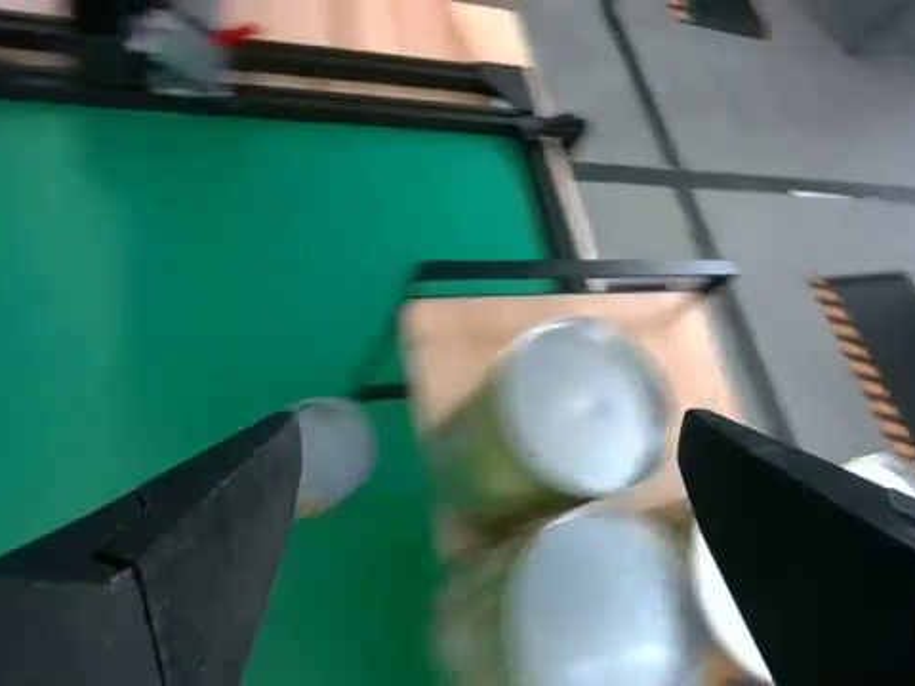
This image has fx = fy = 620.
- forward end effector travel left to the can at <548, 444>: 0.094 metres
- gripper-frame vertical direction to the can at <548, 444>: down
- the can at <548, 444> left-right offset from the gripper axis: 0.025 metres right
